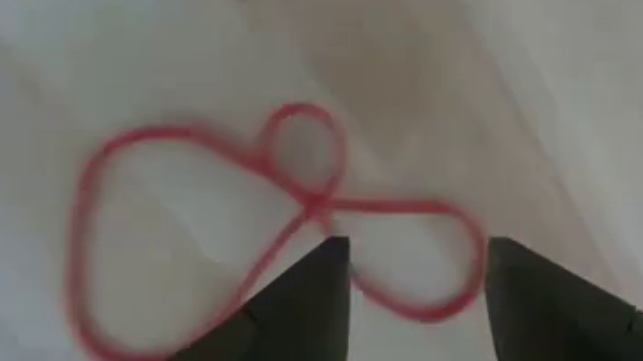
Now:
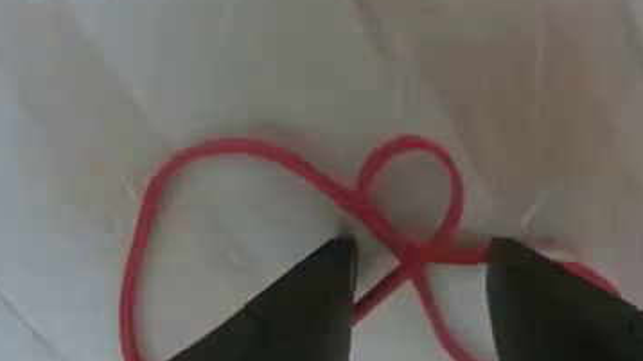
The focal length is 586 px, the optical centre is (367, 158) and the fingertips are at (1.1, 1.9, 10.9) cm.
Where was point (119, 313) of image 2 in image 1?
[65, 292]
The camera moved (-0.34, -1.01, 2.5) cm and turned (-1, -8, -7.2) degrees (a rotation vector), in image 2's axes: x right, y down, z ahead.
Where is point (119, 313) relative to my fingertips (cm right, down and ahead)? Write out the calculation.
Same point in image 1: (65, 292)
Lens distortion: small
Corrected for the turn = (65, 292) rotated by (1, 8, 7.2) degrees = (150, 242)
Parallax in y = 242 - 313 = -71 px
Pixels from centre = 242 - 158 = 84 px
Depth = (focal length * move down - pixels from centre * move ahead) / parallax = (586 * (-1.01) - 84 * 2.5) / (-71) = (-591.86 - 210) / (-71) = -801.86 / (-71) = 11.3 cm
Right of the camera = (x - centre x) * depth / focal length = (119 - 367) * 11.3 / 586 = -4.8 cm
Down from the camera = (y - centre y) * depth / focal length = (313 - 158) * 11.3 / 586 = 3.0 cm
Offset = (right, down, depth) - fingertips = (-4.8, 3.0, 11.3) - (1.1, 1.9, 10.9) = (-5.9, 1.1, 0.4) cm
Would closing now pinch that exact spot? no
